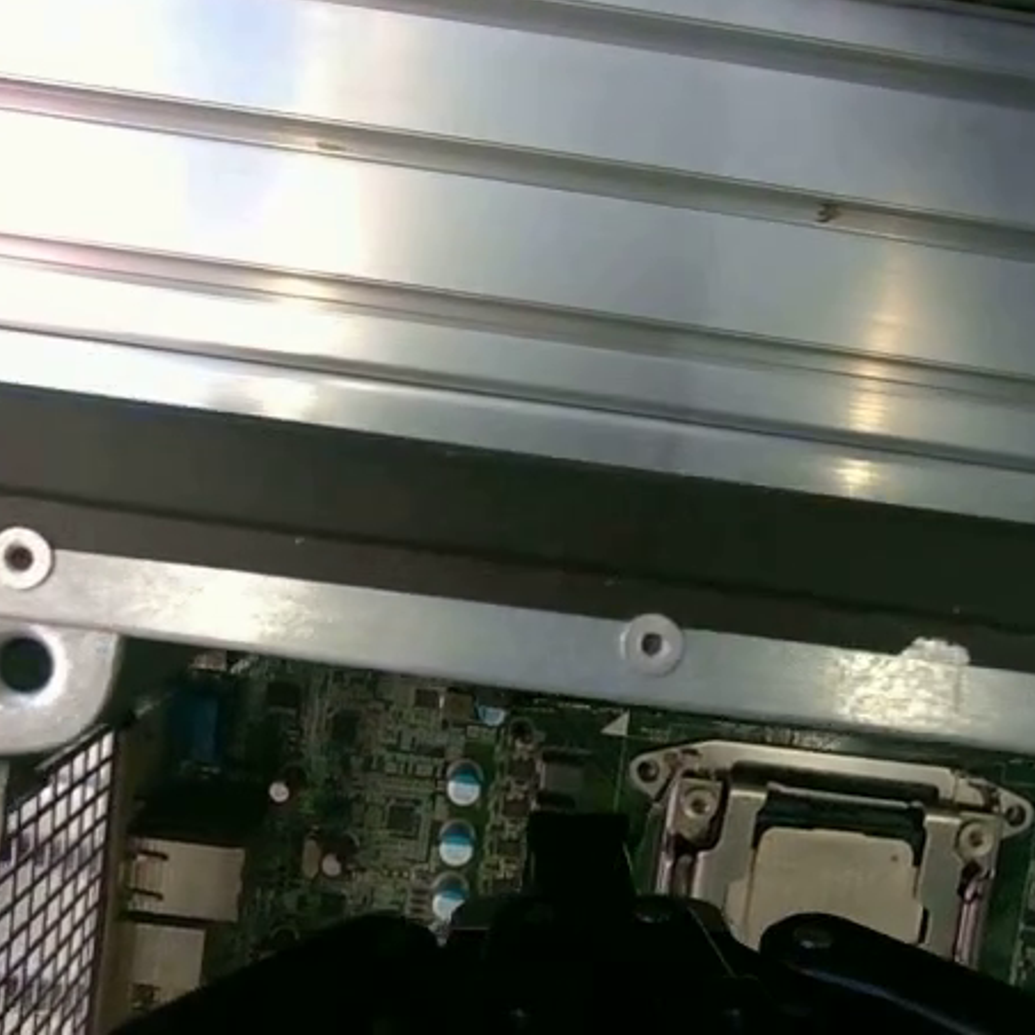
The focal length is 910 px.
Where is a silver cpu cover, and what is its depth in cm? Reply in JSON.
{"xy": [765, 834], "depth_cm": 21.9}
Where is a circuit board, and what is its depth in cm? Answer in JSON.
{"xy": [385, 793], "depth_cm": 22.3}
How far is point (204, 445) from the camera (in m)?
0.070
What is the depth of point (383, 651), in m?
0.072
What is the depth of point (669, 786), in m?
0.222
